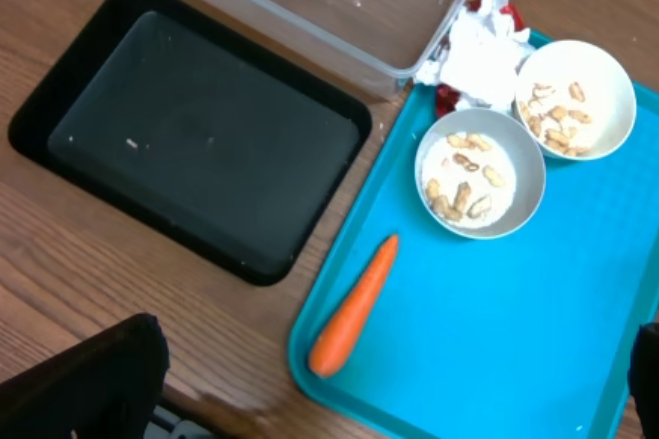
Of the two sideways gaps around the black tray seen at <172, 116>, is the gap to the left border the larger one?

No

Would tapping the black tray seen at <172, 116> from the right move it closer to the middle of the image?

No

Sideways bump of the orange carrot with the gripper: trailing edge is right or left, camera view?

Right

